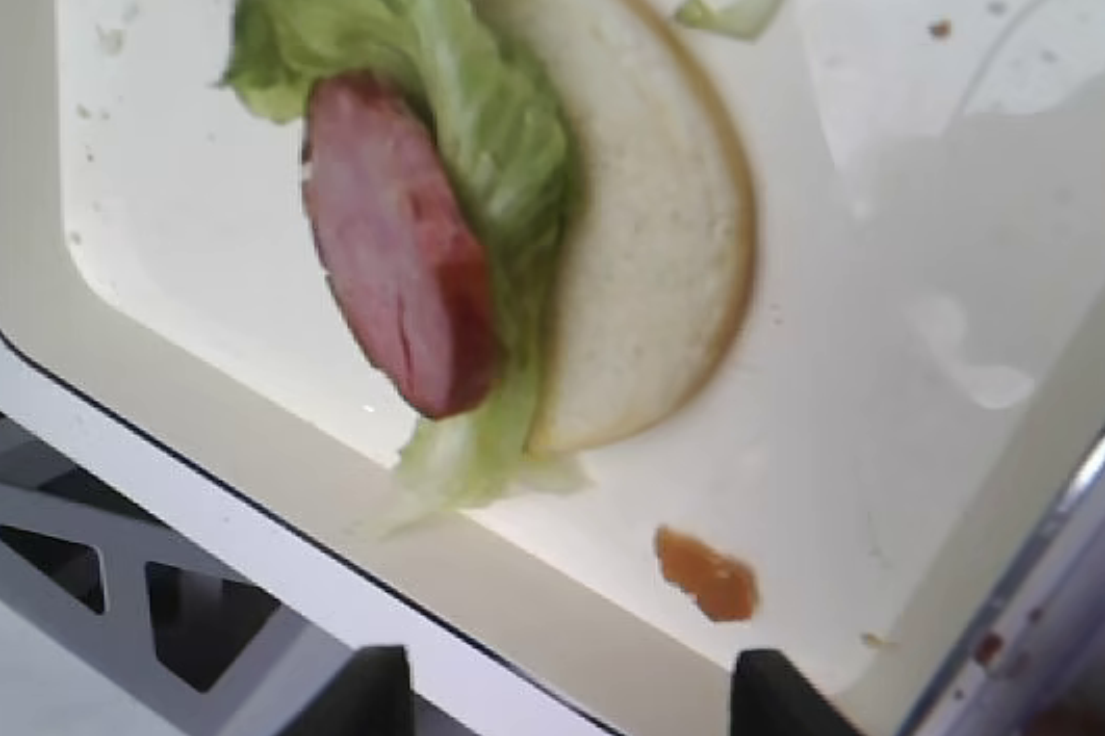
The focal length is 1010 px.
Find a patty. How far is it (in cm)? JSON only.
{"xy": [396, 238], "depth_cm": 16.3}
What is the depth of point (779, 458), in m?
0.191
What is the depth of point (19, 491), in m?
0.420
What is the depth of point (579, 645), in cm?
22.2
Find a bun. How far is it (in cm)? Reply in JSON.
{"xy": [641, 229], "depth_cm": 17.3}
